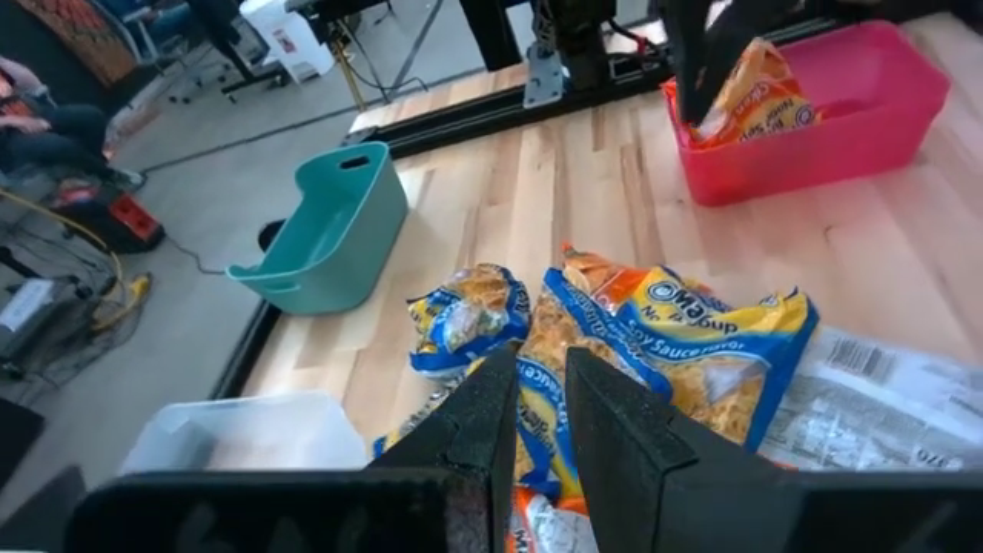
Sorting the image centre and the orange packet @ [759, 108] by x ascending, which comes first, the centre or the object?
The centre

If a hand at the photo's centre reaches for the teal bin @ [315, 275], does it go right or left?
Left

